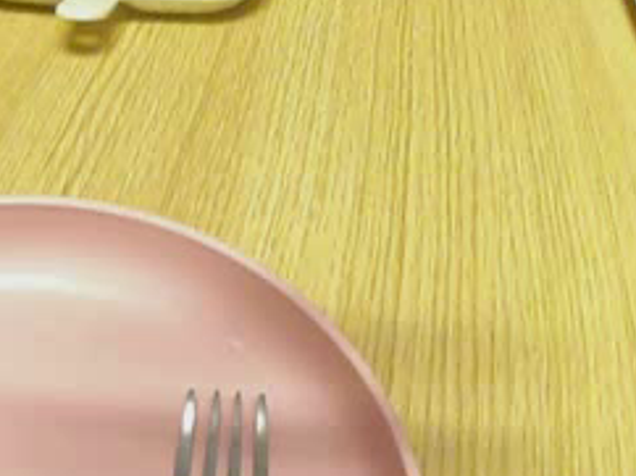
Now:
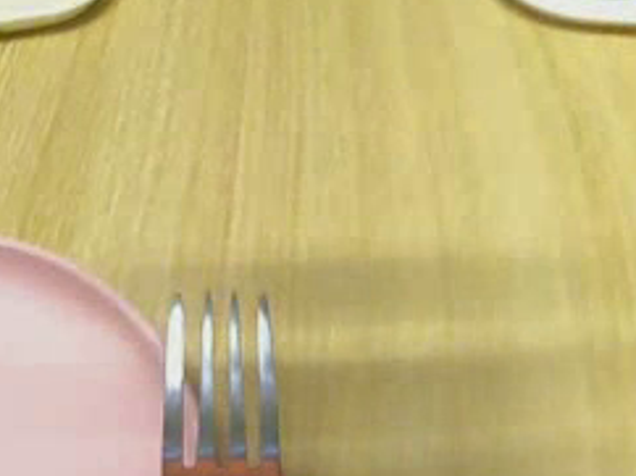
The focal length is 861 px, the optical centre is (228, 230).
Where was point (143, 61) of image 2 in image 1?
[299, 69]
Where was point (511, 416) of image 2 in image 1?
out of view
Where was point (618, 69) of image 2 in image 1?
out of view
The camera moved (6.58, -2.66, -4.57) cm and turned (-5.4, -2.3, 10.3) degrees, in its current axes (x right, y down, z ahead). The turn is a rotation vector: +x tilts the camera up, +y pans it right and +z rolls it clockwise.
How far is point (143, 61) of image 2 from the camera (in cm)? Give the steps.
In image 1: (299, 69)
Lens distortion: too large to triangulate
Estimated depth ≈ 39.0 cm
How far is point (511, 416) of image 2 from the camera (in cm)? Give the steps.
In image 1: out of view, so can't triangulate
Estimated depth ≈ 25.8 cm
